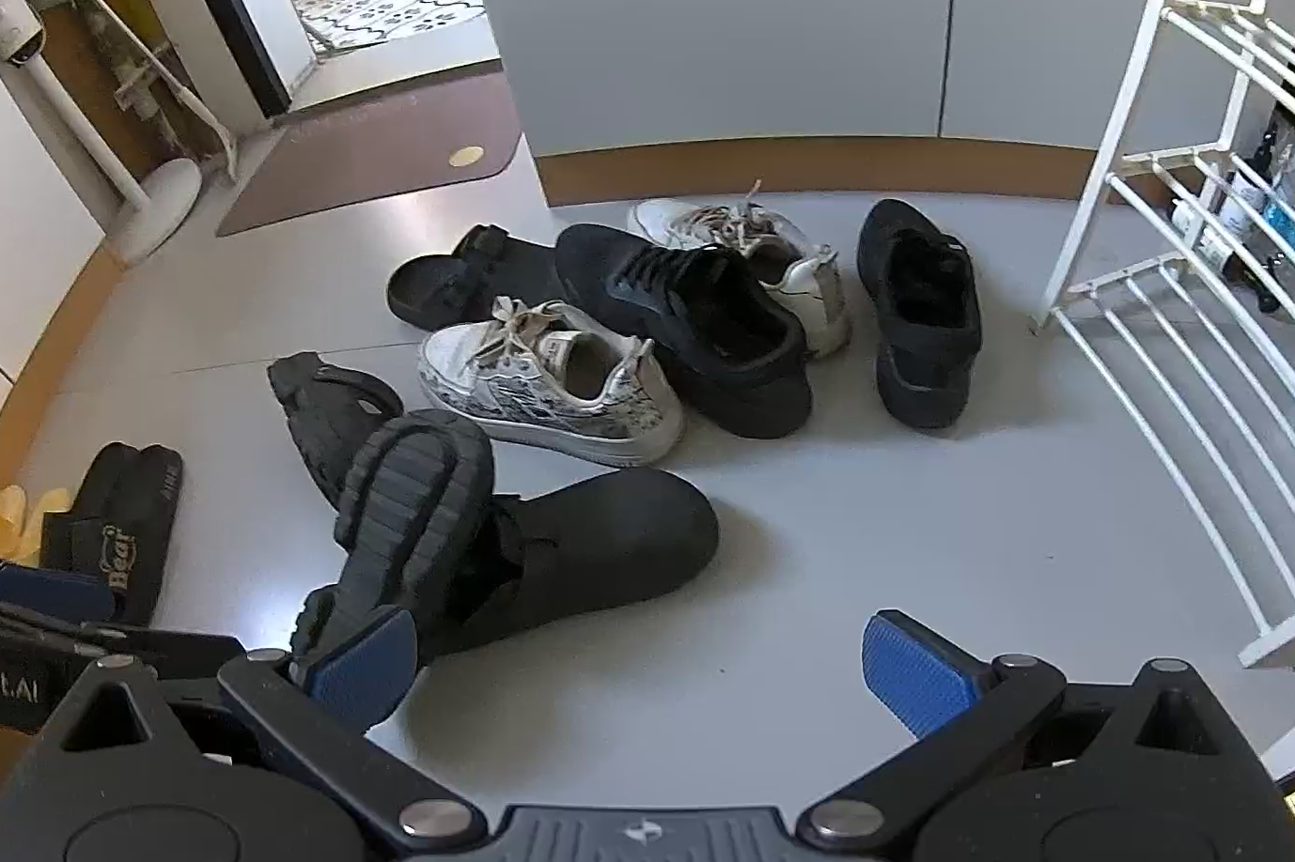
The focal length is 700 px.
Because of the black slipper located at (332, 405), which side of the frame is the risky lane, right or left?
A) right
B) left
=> B
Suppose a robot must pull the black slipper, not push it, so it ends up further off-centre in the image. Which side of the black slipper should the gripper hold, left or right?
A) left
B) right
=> A
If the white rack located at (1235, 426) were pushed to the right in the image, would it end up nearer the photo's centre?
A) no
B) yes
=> A
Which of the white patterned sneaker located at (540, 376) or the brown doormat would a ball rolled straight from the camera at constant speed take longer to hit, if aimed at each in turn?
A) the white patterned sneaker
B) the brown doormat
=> B
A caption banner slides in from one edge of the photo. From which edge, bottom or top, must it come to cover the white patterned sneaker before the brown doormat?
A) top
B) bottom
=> B
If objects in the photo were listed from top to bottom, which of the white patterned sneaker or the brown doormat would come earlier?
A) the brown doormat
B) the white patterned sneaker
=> A
